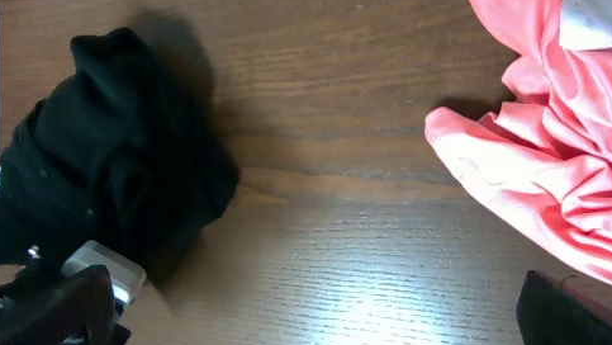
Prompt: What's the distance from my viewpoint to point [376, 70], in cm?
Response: 27.0 cm

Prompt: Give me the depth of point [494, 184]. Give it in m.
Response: 0.230 m

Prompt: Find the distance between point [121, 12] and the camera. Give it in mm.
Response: 364 mm

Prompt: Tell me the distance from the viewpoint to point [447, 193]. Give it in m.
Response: 0.257 m

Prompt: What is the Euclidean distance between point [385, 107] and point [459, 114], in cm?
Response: 4.7 cm

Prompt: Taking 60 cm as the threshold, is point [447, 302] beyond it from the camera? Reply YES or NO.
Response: NO

